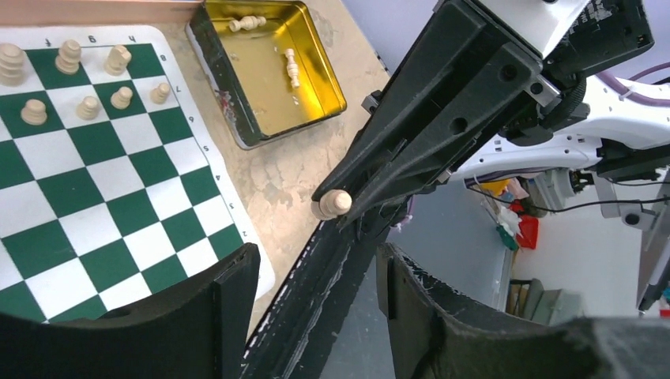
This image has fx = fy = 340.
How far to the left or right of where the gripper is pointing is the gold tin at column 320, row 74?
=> left: 2.2 centimetres
